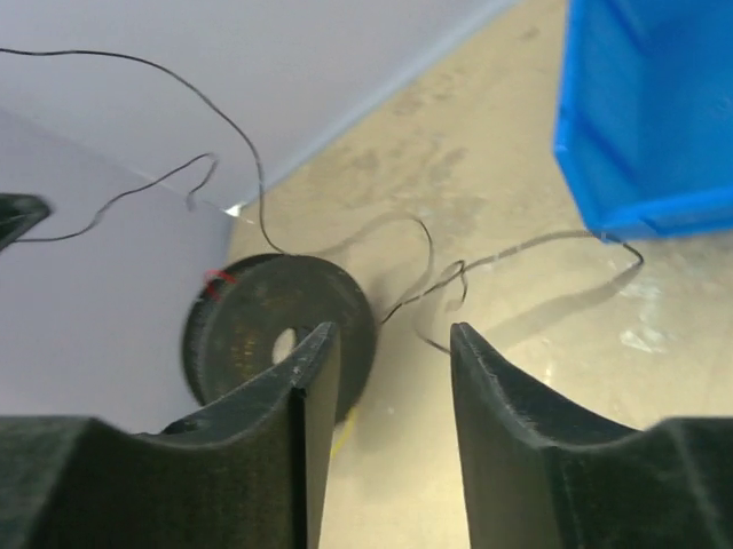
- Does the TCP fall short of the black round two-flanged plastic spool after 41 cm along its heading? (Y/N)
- N.
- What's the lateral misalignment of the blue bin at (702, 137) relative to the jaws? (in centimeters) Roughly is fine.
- Close to 24 cm to the right.
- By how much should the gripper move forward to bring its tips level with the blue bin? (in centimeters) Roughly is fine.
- Looks like 25 cm.
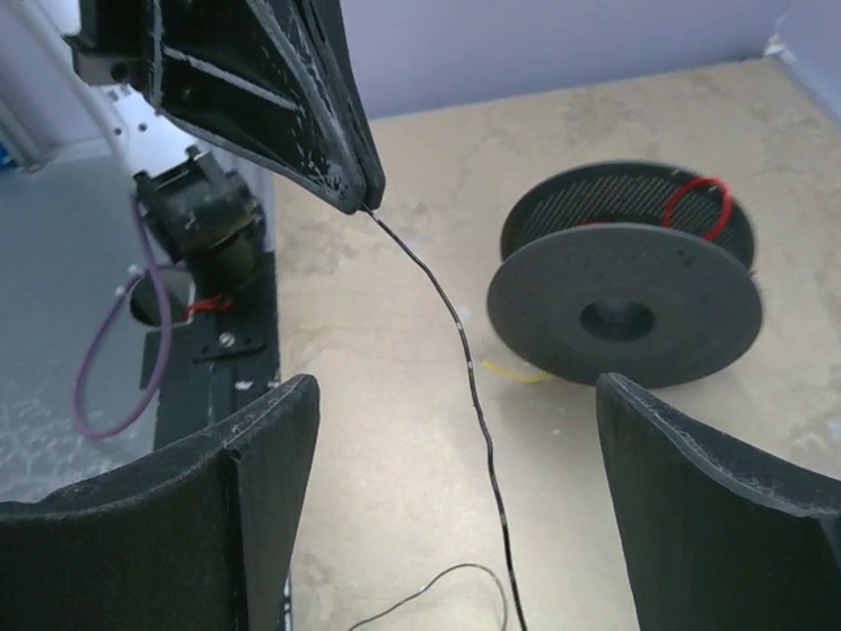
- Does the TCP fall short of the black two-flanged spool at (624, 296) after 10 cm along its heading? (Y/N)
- Y.
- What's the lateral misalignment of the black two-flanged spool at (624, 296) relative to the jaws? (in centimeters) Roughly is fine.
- Close to 12 cm to the right.
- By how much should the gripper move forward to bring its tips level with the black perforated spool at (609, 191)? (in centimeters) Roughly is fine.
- Looks like 25 cm.
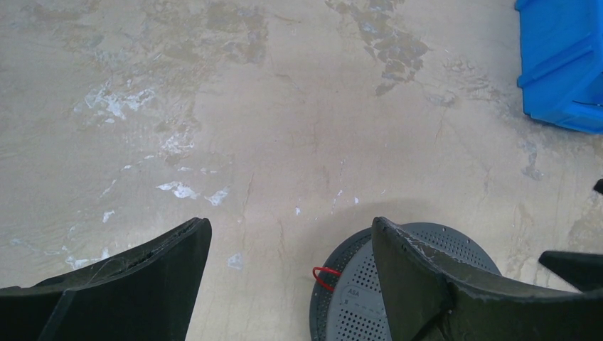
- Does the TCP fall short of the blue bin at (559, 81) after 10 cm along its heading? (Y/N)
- Y.
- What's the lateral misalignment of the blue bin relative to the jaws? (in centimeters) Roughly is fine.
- Close to 34 cm to the right.
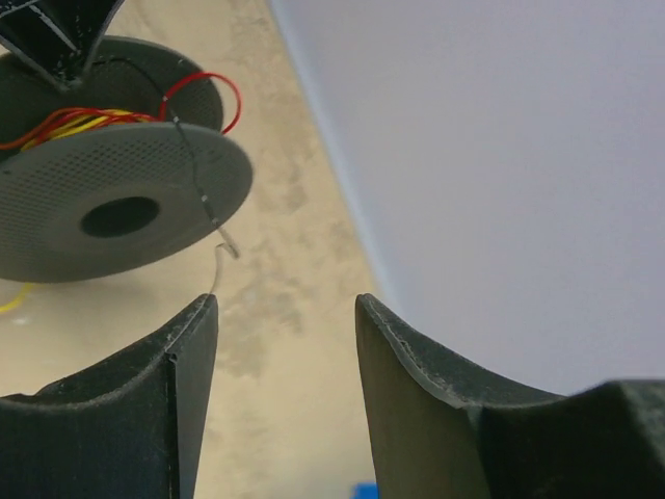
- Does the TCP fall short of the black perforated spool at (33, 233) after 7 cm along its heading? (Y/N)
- Y.
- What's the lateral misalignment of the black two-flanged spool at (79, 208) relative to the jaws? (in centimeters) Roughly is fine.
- Close to 13 cm to the left.
